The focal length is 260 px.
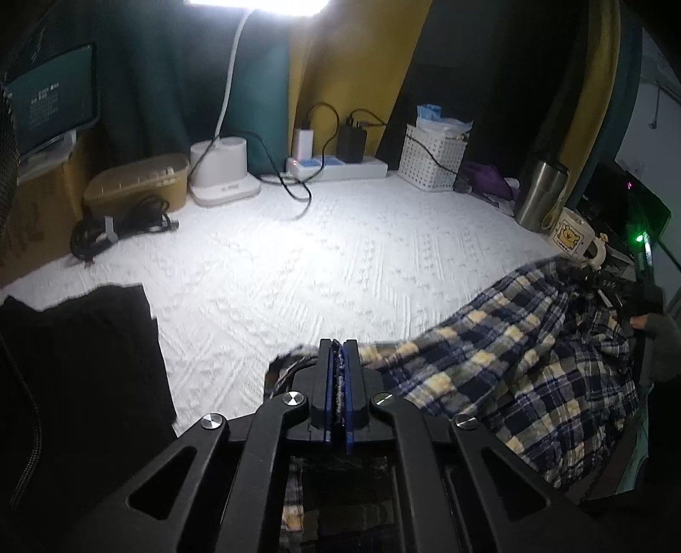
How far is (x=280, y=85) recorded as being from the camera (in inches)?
11.27

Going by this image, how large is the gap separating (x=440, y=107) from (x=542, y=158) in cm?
22.6

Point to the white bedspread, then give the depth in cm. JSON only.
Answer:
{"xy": [319, 264], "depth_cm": 27.1}

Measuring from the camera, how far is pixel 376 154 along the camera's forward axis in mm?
514

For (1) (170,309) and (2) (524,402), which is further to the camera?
(1) (170,309)

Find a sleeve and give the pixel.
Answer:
(658,340)

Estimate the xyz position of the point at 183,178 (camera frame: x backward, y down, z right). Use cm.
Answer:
(-29.3, -14.3, -21.3)

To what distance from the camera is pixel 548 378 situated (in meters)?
0.160

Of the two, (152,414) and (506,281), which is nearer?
(152,414)

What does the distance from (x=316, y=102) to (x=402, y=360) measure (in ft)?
1.451

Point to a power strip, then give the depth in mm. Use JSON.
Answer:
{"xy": [336, 168], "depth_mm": 435}

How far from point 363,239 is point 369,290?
0.087 m

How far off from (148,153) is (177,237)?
0.721 feet

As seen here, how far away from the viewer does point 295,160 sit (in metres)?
0.431

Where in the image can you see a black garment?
(77, 362)

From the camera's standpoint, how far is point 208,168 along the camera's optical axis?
1.086ft

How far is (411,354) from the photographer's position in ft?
0.592

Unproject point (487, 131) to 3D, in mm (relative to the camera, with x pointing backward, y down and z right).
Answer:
(-503, -382, 379)

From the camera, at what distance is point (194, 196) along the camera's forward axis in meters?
0.333

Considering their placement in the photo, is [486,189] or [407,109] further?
[486,189]

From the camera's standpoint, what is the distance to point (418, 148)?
0.441 metres
